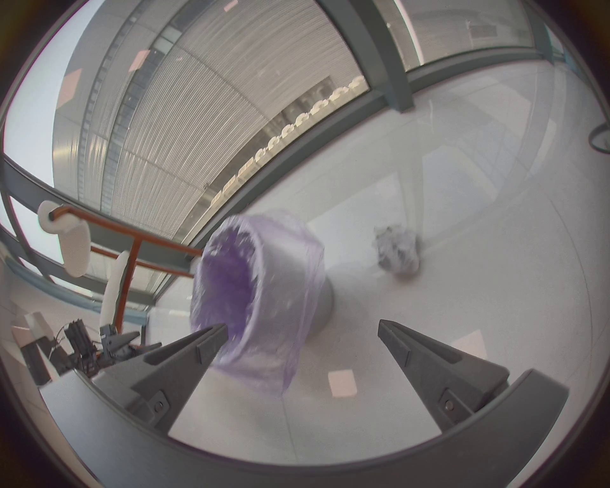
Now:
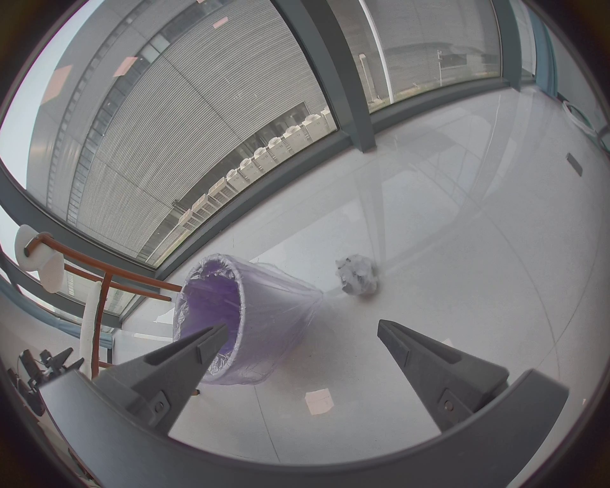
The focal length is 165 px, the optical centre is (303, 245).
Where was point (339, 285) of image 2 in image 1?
[375, 259]
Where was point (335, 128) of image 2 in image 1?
[366, 88]
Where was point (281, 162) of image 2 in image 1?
[309, 128]
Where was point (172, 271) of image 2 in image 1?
[201, 249]
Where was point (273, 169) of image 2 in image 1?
[300, 136]
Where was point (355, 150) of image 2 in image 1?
[390, 110]
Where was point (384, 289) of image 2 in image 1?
[431, 267]
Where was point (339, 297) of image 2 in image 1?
[375, 275]
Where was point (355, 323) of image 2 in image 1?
[395, 306]
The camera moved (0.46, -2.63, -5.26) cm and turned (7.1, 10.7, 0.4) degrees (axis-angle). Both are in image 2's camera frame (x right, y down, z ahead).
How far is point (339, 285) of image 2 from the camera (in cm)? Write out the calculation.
Match in image 1: (375, 259)
Lens distortion: small
Corrected for the turn = (375, 259) rotated by (-7.1, -10.7, -0.4) degrees = (342, 278)
Shift in y = 278 − 285 = -7 px, too small to triangulate
Depth ≈ 40.5 cm
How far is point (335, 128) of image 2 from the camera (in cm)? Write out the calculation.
Match in image 1: (366, 88)
Lens distortion: too large to triangulate
Depth ≈ 57.6 cm
